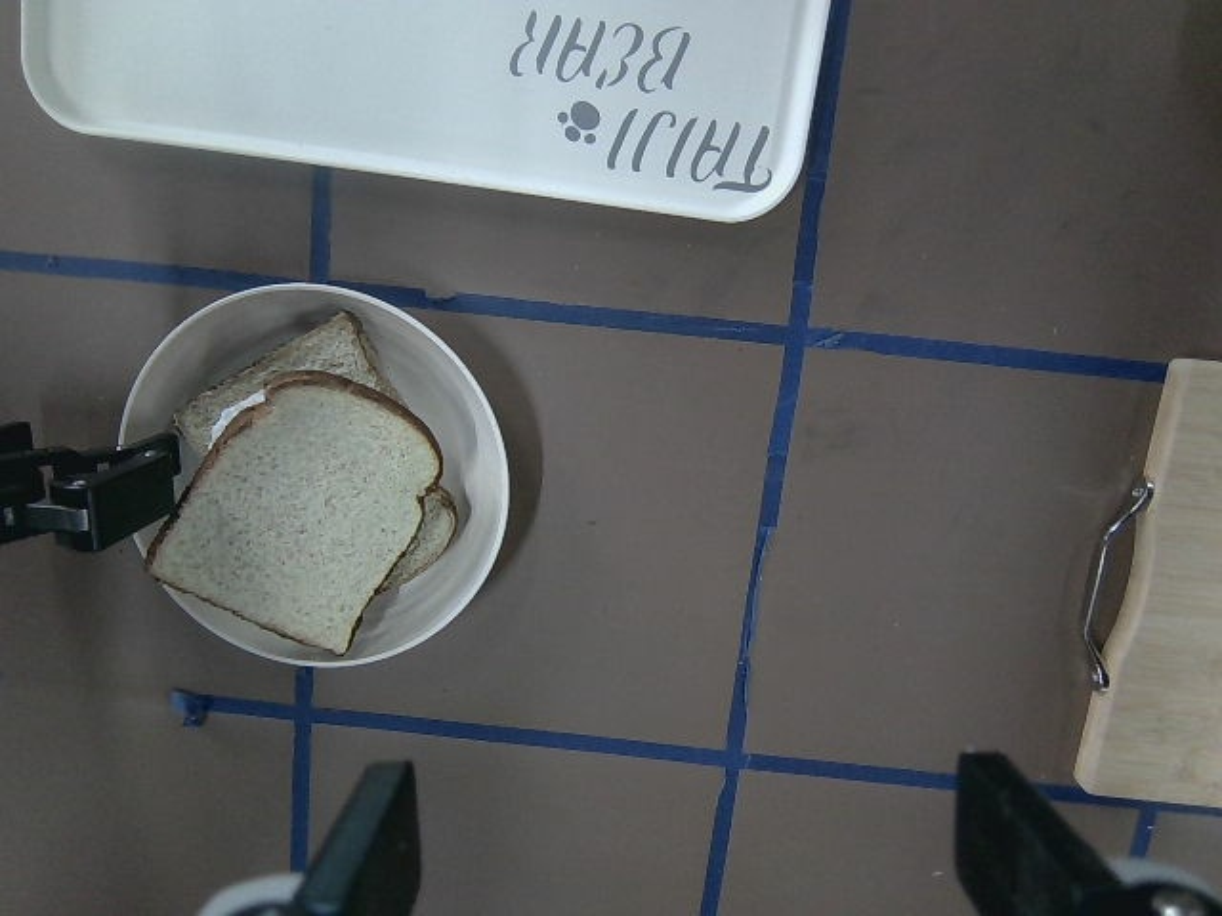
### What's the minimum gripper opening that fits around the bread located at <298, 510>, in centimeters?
About 10.2 centimeters across.

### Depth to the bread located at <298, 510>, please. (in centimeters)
I'd estimate 43.3 centimeters.

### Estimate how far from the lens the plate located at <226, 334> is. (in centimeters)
44.6 centimeters, roughly.

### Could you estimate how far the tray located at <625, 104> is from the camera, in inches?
The camera is 16.9 inches from the tray located at <625, 104>.

